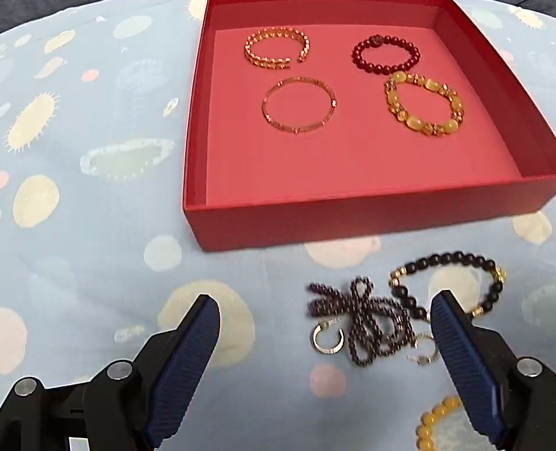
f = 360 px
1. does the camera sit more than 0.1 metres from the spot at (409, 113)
Yes
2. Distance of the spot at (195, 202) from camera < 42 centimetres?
Yes
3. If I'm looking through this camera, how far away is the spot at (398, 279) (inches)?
7.8 inches
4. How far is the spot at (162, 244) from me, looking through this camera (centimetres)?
21.4 centimetres
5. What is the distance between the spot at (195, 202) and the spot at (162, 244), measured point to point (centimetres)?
4.0 centimetres
